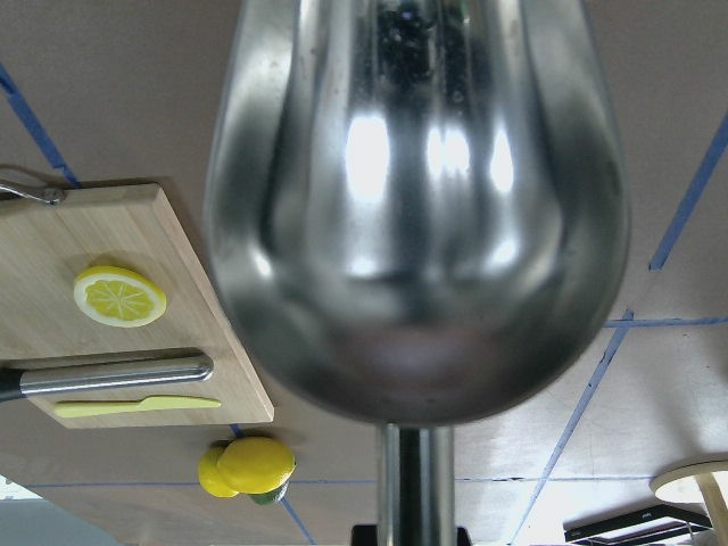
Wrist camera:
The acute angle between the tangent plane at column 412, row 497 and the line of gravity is 20 deg.
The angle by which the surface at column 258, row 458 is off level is 86 deg.
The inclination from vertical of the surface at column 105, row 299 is 84 deg.
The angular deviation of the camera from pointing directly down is 51 deg.
